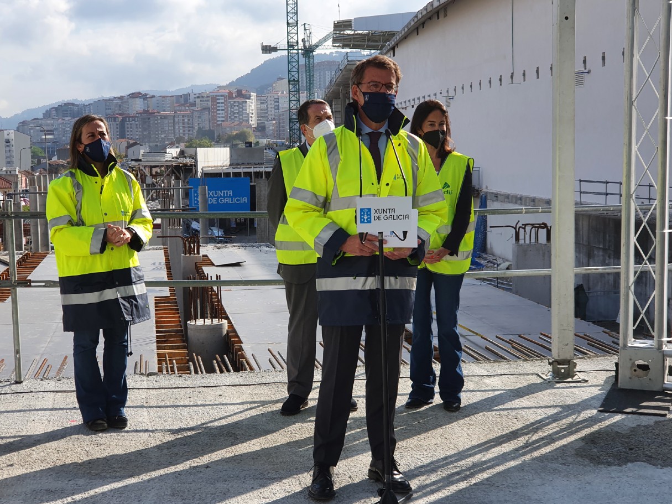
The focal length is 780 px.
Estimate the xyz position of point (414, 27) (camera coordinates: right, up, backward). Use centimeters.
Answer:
(454, 1301, -4560)

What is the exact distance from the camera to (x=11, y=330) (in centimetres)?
1212

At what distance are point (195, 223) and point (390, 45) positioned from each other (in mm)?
20678

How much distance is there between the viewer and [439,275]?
5.06 meters

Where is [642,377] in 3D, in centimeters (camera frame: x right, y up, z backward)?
(208, -85, -539)

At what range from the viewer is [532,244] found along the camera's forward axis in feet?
61.3

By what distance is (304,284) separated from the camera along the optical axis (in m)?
5.04

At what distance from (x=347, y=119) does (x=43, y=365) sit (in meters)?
7.24

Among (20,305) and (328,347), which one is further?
(20,305)

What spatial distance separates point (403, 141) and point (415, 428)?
6.02 feet

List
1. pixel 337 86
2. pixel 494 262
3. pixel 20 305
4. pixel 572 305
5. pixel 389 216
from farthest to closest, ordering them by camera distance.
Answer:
1. pixel 337 86
2. pixel 494 262
3. pixel 20 305
4. pixel 572 305
5. pixel 389 216

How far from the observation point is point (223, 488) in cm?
384

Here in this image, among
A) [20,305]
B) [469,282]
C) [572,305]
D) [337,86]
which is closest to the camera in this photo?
[572,305]

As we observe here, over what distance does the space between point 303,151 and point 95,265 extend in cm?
146

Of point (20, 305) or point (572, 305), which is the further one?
point (20, 305)

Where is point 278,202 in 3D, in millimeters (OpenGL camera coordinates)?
(-364, 311, -4957)

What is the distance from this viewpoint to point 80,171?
4662 mm

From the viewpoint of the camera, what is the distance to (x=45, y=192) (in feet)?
99.0

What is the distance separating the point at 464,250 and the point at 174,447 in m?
2.16

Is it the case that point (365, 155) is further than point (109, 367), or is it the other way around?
point (109, 367)

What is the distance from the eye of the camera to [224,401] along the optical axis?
5.28 metres

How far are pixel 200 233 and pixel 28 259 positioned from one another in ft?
30.7

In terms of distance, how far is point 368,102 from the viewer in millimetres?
3691
